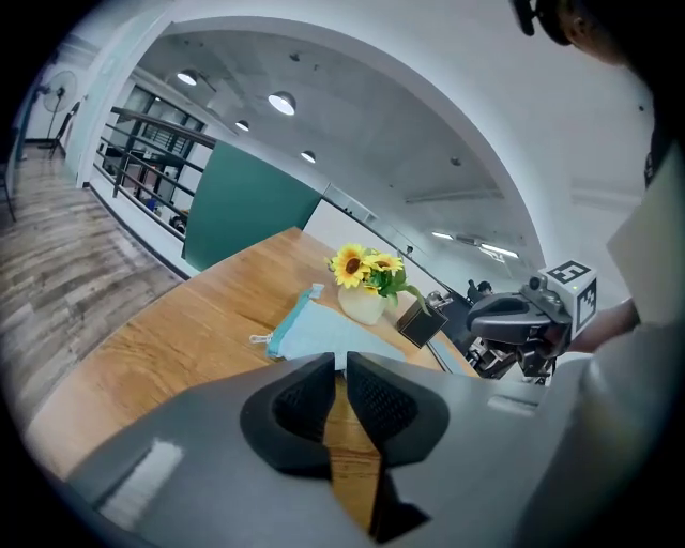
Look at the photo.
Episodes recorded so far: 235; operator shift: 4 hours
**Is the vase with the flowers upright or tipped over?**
The vase is standing upright.

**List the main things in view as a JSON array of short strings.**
["wooden table", "light blue pouch", "vase of yellow flowers", "dark box-shaped object", "green panel", "railing", "ceiling lights", "standing fan", "handheld gripper with black-and-white markers"]

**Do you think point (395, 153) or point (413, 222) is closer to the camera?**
point (395, 153)

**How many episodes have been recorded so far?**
235 episodes have been recorded so far.

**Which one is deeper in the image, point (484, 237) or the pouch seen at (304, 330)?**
point (484, 237)

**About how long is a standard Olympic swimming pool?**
A standard Olympic swimming pool is 50 metres long.

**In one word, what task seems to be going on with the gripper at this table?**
Manipulation

